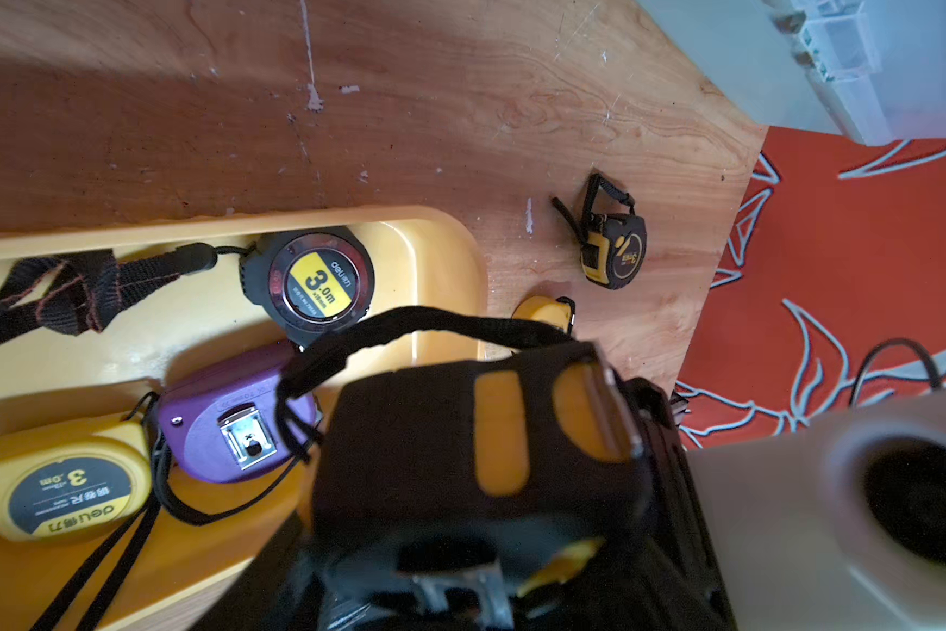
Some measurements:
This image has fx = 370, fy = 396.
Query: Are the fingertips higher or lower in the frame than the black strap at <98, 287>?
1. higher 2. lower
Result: 2.
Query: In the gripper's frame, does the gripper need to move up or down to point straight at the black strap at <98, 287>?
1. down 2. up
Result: 2.
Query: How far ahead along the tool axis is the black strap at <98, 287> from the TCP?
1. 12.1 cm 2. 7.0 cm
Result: 2.
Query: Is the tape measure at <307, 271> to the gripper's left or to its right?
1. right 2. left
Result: 2.
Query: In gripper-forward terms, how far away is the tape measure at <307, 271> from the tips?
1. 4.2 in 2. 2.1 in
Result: 1.
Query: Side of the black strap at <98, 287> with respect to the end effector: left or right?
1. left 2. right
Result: 1.
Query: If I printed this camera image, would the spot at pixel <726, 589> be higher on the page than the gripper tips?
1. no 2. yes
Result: 1.
